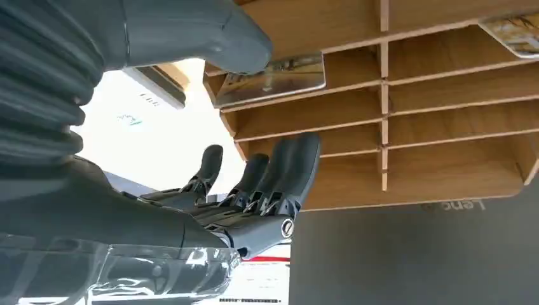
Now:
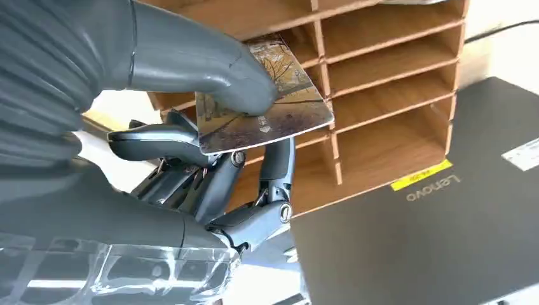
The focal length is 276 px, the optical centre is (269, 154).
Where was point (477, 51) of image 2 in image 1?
out of view
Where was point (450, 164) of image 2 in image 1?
hidden
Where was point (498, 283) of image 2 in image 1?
out of view
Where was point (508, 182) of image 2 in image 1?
out of view
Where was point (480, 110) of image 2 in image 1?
out of view
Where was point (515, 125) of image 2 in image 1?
out of view
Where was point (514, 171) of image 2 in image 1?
out of view
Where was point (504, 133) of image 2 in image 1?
out of view
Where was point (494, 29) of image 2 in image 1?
out of view
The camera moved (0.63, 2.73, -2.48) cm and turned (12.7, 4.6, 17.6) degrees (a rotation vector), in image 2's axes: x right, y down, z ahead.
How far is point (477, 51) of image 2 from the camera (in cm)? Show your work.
Match in image 1: out of view, so can't triangulate
Depth ≈ 41.1 cm
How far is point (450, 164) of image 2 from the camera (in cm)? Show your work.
Match in image 1: hidden, so can't triangulate
Depth ≈ 36.8 cm
